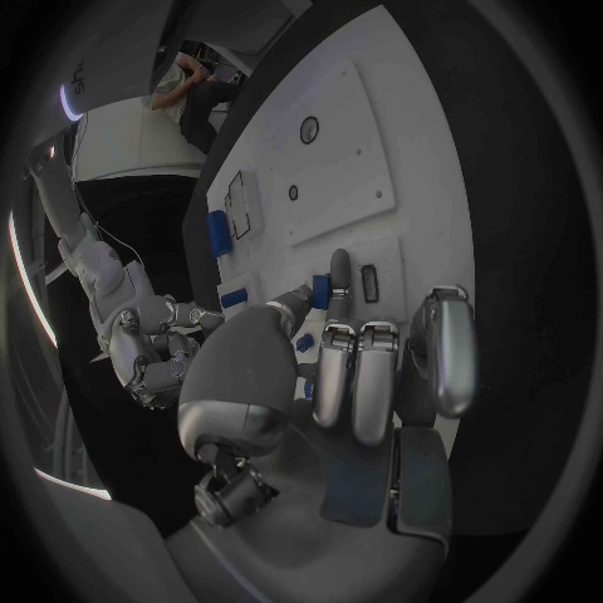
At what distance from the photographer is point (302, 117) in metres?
0.124

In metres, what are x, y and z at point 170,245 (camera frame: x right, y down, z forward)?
(-1.084, -0.369, 1.110)

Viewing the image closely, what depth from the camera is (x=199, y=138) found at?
3.108 ft

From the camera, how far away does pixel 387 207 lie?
101 mm

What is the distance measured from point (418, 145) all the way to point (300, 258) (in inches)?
5.19

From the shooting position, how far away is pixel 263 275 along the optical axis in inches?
8.85

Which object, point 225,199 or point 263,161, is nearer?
point 263,161

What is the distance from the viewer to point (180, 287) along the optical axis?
3.829ft

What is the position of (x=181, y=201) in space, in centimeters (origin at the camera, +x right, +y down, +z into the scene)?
(-108.8, -71.7, 119.3)

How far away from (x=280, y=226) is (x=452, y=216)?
161 mm

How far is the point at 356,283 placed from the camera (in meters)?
0.131

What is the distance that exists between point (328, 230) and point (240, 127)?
0.218 m

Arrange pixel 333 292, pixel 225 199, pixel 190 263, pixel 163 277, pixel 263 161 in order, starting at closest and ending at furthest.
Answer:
1. pixel 333 292
2. pixel 263 161
3. pixel 225 199
4. pixel 190 263
5. pixel 163 277

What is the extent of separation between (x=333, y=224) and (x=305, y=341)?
102mm

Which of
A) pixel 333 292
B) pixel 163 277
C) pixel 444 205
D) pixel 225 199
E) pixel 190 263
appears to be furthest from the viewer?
pixel 163 277

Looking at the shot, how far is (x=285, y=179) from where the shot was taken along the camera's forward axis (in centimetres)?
15.4

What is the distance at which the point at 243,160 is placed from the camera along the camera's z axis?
20.4cm

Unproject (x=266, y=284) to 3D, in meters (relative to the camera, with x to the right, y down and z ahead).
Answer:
(-0.049, -0.019, 0.222)

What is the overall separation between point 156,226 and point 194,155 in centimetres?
72.2

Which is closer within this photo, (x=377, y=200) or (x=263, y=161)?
(x=377, y=200)

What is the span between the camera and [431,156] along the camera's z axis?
78 millimetres

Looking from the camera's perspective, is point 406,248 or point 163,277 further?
point 163,277

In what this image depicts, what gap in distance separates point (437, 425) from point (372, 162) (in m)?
0.179
